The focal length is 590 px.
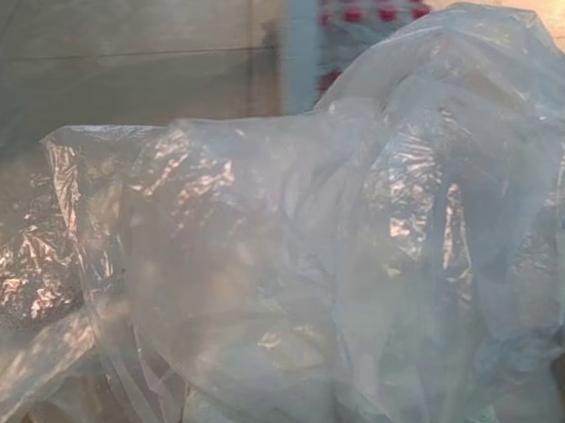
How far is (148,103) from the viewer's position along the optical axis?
1230 mm

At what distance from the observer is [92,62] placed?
133.4 cm

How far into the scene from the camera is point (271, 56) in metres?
1.331

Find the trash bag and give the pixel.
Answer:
(329, 249)

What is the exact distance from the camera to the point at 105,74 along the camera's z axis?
1305 mm

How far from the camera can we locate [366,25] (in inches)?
41.72
